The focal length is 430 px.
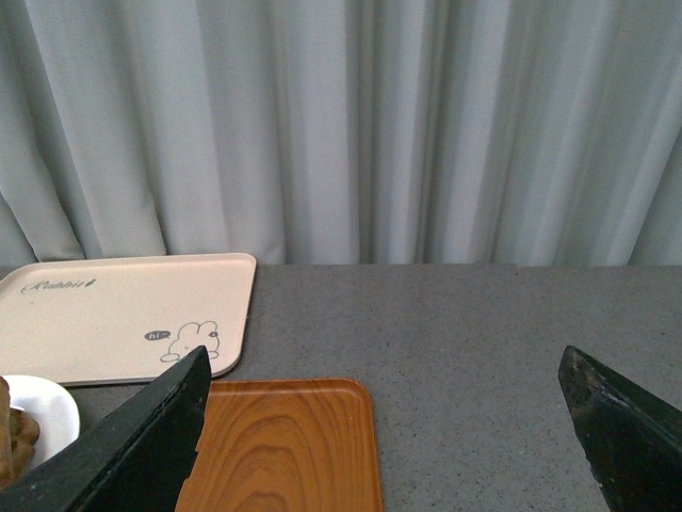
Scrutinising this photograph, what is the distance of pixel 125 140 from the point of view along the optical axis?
582mm

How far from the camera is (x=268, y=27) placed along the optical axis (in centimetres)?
53.3

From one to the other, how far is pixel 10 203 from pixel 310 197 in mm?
435

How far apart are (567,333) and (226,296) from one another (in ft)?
1.514

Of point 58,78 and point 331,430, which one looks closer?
point 331,430

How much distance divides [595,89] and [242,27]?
468 millimetres

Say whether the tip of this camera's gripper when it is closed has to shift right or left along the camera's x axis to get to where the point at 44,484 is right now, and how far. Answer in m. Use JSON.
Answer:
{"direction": "left", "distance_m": 0.050}

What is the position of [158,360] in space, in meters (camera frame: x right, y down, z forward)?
(-0.217, 0.117, 0.501)

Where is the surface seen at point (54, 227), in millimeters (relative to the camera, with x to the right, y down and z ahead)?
(-440, -51, 645)

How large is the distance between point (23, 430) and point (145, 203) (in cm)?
35.3

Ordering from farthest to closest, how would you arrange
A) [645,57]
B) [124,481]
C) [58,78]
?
[645,57] > [58,78] > [124,481]

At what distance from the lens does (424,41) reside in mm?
536

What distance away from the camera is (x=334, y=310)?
584 millimetres

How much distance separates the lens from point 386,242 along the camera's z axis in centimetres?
70.2

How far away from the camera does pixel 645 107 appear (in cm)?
58.6

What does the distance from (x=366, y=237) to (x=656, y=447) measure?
0.636 m

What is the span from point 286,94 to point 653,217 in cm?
59.8

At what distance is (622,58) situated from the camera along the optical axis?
561 mm

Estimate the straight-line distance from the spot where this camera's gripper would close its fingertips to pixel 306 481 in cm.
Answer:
31.7

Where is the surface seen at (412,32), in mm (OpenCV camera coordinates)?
(90, -290, 535)

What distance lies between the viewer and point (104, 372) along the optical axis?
48.4cm

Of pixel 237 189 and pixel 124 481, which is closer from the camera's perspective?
pixel 124 481

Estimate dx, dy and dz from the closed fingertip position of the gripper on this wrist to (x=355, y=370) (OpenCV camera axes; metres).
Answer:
(0.008, 0.102, 0.384)

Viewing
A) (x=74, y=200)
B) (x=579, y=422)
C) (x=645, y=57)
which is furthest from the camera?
(x=74, y=200)

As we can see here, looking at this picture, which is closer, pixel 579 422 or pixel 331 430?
pixel 579 422

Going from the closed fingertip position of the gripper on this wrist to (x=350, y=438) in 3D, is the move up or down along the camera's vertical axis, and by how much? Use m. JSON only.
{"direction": "down", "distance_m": 0.147}

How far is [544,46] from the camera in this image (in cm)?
56.7
